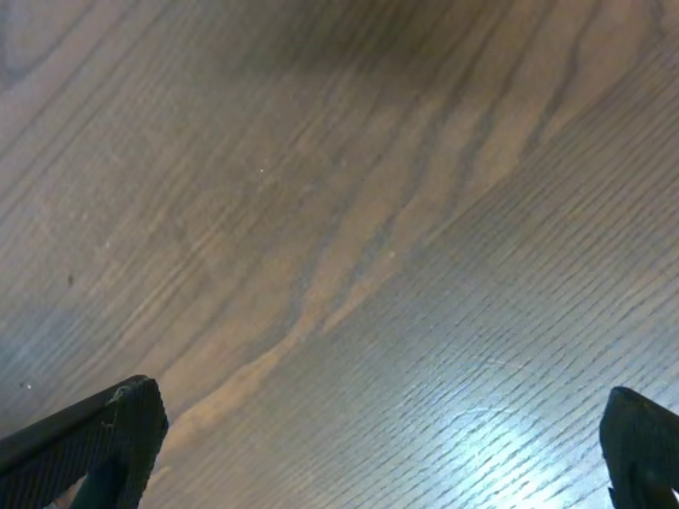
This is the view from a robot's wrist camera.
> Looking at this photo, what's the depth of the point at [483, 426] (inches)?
9
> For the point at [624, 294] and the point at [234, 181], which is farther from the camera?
point at [234, 181]
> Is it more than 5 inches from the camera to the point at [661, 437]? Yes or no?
no
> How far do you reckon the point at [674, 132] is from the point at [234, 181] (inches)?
9
